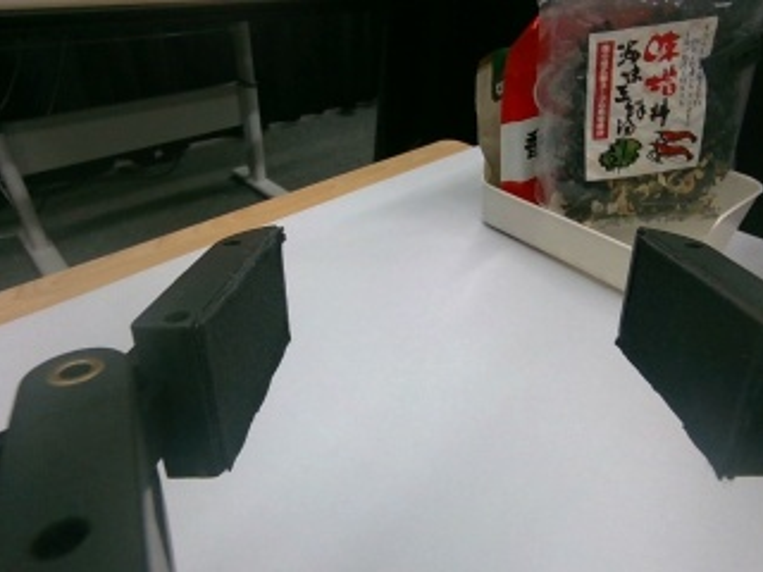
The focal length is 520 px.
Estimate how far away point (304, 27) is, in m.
2.403
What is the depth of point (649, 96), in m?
0.427
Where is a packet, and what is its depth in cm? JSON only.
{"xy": [644, 77], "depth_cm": 41.9}
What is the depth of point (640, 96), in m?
0.427
